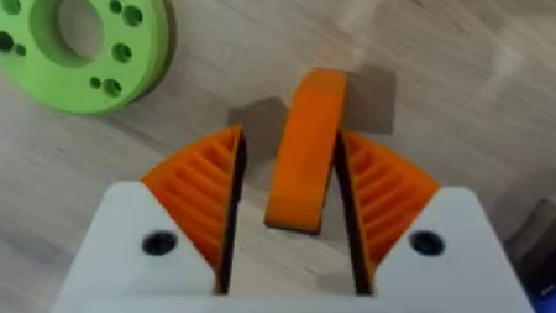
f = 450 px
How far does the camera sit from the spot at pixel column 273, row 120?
10.0 inches
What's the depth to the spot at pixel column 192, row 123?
10.1 inches
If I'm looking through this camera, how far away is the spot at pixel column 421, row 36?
9.1 inches
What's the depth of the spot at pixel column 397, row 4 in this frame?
8.9 inches
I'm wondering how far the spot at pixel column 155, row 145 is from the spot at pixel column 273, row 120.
2.8 inches
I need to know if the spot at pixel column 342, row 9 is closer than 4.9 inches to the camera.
nope
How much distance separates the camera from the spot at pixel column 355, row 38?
9.2 inches
